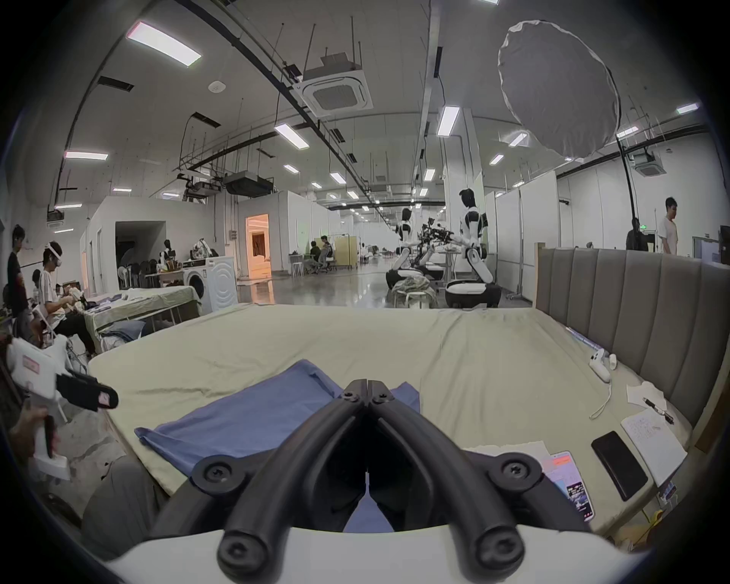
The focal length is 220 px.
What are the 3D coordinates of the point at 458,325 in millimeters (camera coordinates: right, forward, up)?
(399, 865, -142)

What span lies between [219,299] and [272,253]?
5.323m

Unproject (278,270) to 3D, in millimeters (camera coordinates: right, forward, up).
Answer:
(-3173, 7507, 792)

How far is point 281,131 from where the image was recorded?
3427mm

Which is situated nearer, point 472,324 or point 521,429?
point 521,429

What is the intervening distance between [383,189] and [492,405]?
9.088 metres

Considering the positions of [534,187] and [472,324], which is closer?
[472,324]

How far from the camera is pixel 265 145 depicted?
6548 mm

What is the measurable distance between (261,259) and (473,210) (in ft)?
24.952

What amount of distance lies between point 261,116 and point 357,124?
3165 mm

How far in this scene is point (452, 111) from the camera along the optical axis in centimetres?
286.4

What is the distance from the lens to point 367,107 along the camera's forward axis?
2781 mm

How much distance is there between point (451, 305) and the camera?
258.7 centimetres

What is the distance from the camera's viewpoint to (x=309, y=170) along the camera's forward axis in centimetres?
799.2

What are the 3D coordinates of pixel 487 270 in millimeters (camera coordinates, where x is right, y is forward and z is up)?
(1540, 2435, 276)

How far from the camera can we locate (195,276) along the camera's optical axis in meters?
2.326

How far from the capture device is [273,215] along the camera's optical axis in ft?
23.456

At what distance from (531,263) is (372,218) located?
21.036 feet

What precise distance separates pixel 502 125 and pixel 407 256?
6.287 metres

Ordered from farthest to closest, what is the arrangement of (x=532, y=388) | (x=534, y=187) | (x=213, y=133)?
(x=213, y=133), (x=534, y=187), (x=532, y=388)

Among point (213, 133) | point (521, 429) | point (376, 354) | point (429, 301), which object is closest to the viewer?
point (521, 429)

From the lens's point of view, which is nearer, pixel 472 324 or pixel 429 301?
pixel 472 324

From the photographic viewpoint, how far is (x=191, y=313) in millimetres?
1761
